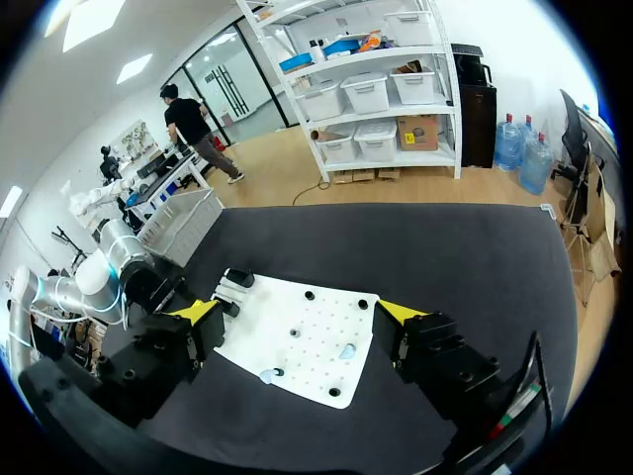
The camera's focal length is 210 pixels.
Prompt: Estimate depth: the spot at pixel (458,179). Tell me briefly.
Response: The distance between the lens and the spot at pixel (458,179) is 126.4 cm.

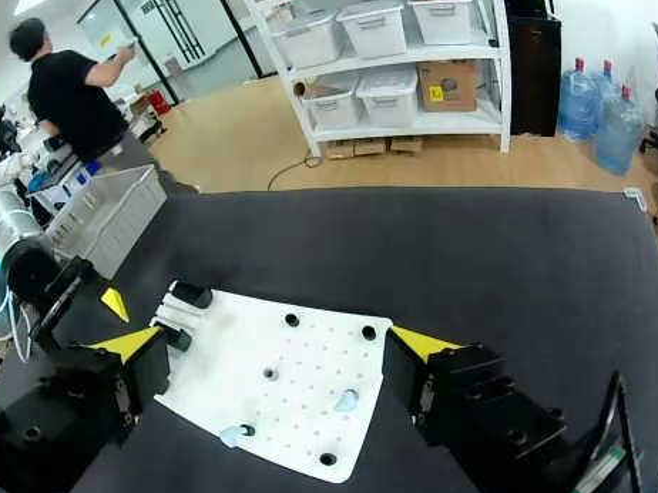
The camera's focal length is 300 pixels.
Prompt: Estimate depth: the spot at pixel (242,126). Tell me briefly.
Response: The distance between the lens and the spot at pixel (242,126) is 244.4 cm.

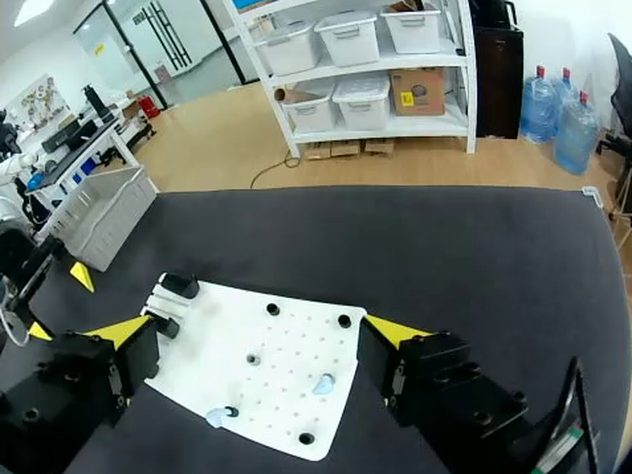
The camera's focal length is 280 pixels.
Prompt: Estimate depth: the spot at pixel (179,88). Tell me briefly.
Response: The distance between the lens and the spot at pixel (179,88) is 340.6 cm.

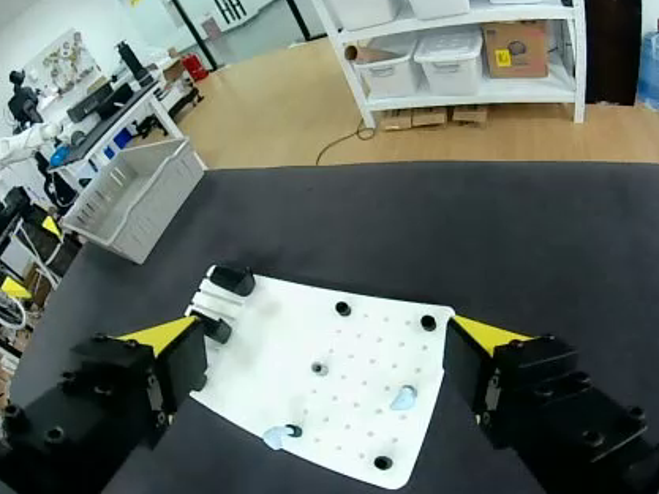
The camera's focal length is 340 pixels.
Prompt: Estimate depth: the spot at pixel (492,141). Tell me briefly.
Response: The distance between the lens and the spot at pixel (492,141) is 136.8 cm.

